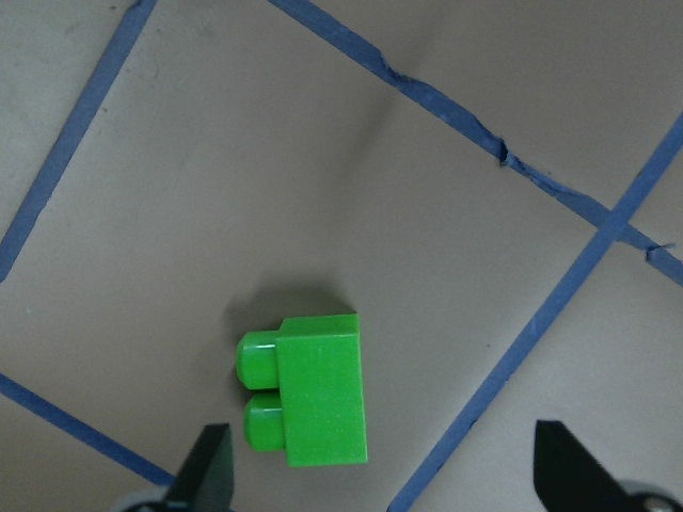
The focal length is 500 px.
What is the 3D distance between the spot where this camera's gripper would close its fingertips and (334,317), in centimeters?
8.6

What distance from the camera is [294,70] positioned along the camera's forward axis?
226 mm

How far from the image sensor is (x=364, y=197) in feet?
0.772

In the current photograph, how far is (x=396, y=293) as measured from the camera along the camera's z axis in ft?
0.799

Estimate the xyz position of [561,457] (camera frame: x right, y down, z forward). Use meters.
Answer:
(0.056, 0.051, 0.127)

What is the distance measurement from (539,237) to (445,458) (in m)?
0.123

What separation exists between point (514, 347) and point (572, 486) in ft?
0.429

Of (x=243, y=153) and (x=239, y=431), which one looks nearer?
(x=243, y=153)

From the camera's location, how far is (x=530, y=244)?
0.238 meters

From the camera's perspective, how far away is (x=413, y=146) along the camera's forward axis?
0.231 metres

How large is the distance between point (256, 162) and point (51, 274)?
0.117 metres

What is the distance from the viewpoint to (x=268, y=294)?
0.804 ft

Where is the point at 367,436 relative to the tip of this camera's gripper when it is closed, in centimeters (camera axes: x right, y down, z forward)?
(0.1, 3.5, 9.7)

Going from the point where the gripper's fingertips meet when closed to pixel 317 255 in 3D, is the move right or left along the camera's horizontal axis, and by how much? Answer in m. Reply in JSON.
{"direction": "left", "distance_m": 0.025}

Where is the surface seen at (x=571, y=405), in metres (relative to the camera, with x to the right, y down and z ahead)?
(0.117, 0.076, 0.252)

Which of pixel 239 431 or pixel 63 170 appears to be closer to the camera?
pixel 63 170

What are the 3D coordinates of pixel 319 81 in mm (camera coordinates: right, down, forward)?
(-11, -81, 226)

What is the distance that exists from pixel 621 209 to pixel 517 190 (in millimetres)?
51

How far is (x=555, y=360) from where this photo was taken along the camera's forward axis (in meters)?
0.248

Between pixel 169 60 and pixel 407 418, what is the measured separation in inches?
8.22

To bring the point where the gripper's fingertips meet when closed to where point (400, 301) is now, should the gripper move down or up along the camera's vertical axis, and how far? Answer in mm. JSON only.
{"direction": "up", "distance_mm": 36}

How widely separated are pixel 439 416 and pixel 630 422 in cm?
9.8

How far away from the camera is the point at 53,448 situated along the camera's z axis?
0.262 m

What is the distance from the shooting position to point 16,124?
232mm

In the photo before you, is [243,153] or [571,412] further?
[571,412]
